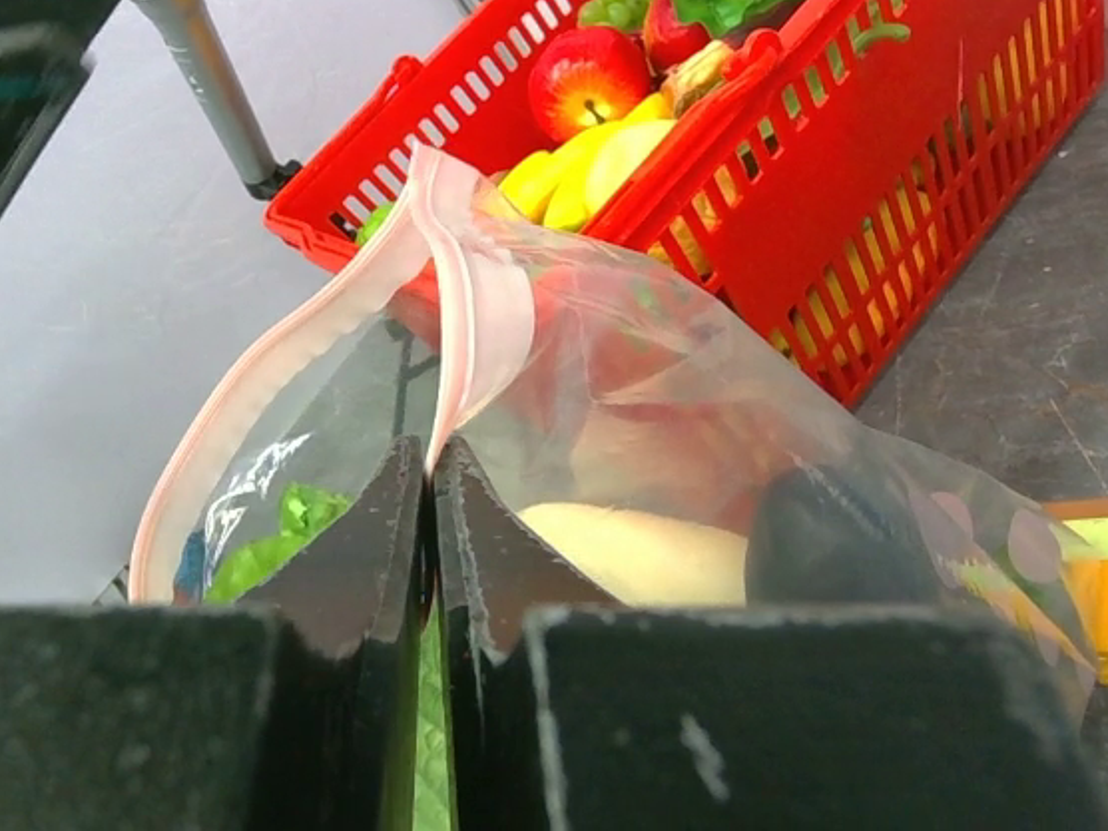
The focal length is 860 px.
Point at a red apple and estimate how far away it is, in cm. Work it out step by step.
Location: (592, 82)
Edge pixels: (531, 100), (641, 54)
Apparent size = √((641 − 531)² + (100 − 54)²) = 119 px
Physical size ≈ 7.3 cm
Depth = focal length × physical size ÷ apparent size = 860 × 7.3 ÷ 119 = 52.8 cm
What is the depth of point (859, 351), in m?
0.473
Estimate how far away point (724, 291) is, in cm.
38.9
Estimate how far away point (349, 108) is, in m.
0.943
